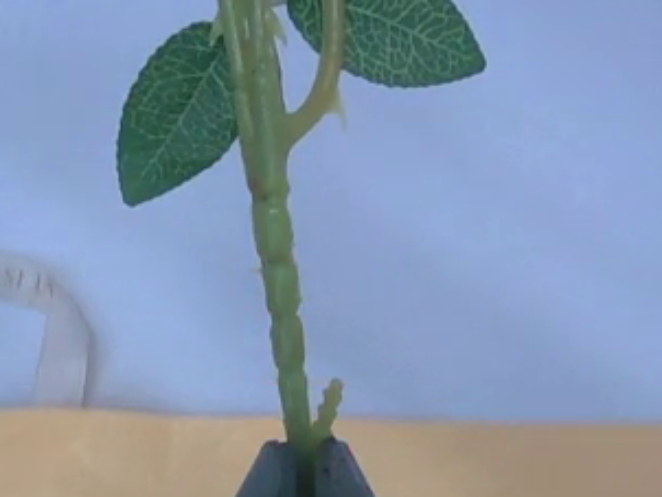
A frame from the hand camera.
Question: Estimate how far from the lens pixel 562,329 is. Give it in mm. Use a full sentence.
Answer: Pixel 562,329 is at a depth of 444 millimetres.

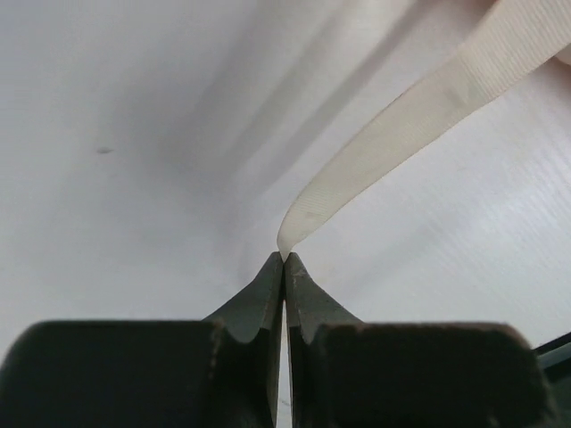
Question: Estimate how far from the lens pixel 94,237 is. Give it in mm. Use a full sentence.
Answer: Pixel 94,237 is at a depth of 194 millimetres.

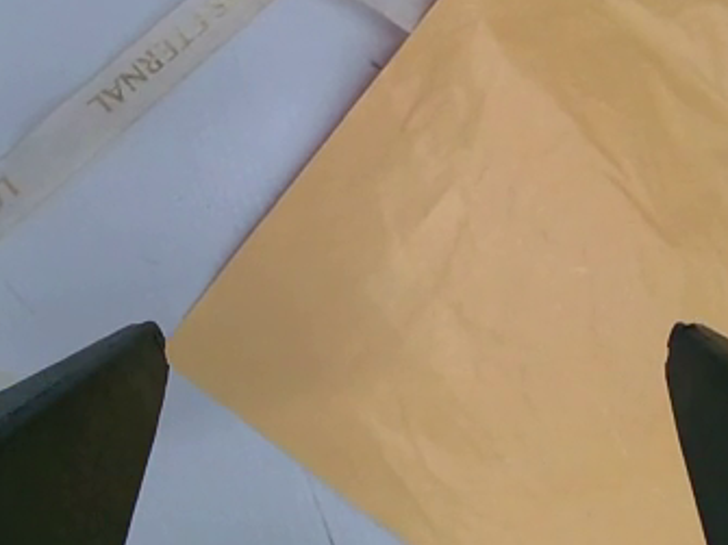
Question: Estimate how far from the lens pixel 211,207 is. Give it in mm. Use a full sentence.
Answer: Pixel 211,207 is at a depth of 369 millimetres.

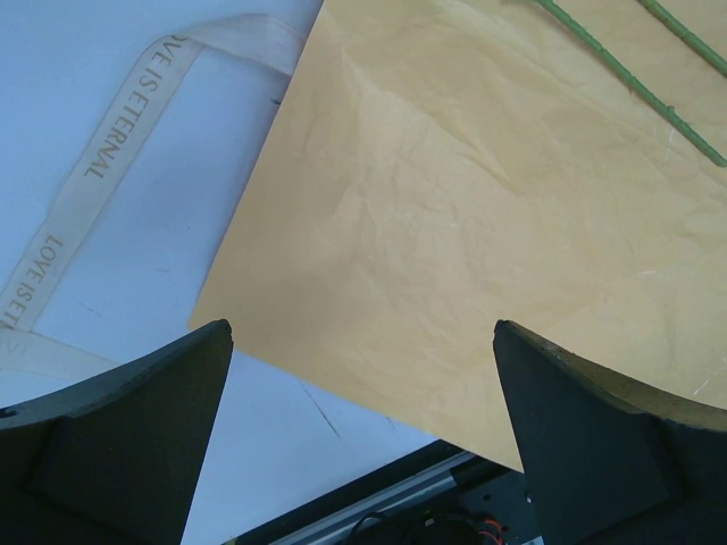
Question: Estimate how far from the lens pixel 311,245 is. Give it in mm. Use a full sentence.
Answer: Pixel 311,245 is at a depth of 279 millimetres.

